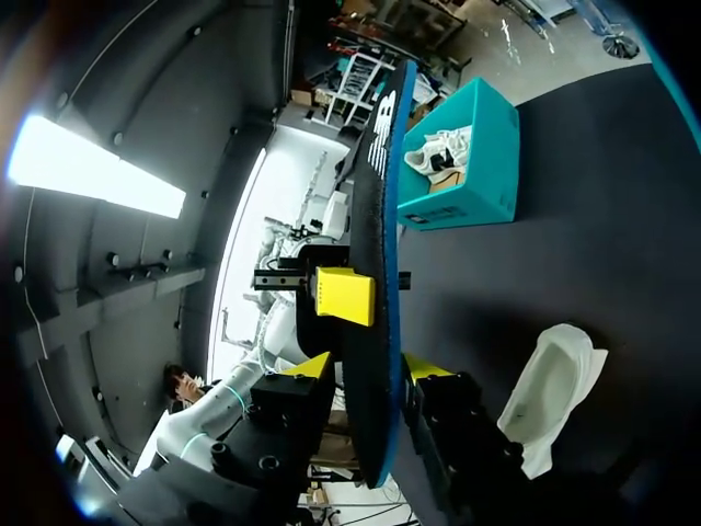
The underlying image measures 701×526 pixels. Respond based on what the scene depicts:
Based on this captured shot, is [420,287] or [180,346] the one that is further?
[180,346]

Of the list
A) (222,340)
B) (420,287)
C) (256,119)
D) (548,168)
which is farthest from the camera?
(256,119)

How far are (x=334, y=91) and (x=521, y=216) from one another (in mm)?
3992

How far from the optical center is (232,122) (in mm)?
3349

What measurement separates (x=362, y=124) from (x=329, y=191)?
1.630 meters

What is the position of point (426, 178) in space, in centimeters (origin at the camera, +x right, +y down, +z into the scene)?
(19.0, -29.7, 68.8)

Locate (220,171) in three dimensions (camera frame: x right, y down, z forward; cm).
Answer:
(-307.0, -205.0, 377.1)

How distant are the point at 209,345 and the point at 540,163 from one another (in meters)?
5.736

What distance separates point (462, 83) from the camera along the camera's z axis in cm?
209.9

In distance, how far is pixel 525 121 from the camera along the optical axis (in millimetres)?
344

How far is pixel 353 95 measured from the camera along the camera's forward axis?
3033mm

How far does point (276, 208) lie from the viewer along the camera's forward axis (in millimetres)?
4354

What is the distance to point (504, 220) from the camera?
1.229 feet

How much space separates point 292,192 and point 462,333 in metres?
4.668

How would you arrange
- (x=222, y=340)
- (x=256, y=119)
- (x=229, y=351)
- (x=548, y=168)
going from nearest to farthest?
(x=548, y=168) < (x=222, y=340) < (x=256, y=119) < (x=229, y=351)

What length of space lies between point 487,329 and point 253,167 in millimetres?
4918

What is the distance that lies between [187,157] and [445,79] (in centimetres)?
402.7

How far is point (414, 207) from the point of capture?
0.501m

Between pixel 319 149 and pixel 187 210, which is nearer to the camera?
pixel 187 210

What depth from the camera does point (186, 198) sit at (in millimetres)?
3018

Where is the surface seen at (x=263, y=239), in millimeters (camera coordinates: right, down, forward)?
(-729, -212, 1485)

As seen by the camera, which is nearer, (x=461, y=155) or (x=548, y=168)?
(x=548, y=168)

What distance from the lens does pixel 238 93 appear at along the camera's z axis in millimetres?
2911
